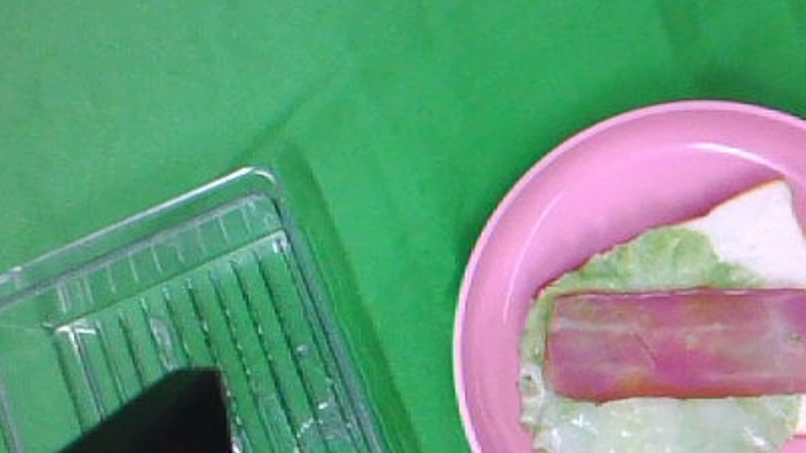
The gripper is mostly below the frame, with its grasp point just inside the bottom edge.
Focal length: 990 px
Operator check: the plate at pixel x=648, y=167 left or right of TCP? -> Right!
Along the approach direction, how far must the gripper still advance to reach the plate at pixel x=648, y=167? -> Around 31.2 centimetres to go.
